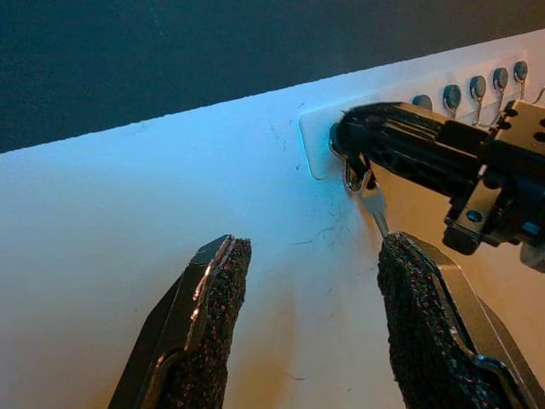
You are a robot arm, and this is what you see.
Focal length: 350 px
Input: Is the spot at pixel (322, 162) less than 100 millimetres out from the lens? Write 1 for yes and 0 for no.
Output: 0
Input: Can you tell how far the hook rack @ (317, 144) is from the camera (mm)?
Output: 194 millimetres
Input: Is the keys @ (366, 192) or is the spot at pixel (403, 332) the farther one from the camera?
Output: the keys @ (366, 192)
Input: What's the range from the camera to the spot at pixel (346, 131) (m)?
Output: 0.181 metres
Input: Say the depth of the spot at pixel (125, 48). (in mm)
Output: 150 millimetres
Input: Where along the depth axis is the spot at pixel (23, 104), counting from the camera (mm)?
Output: 131 millimetres
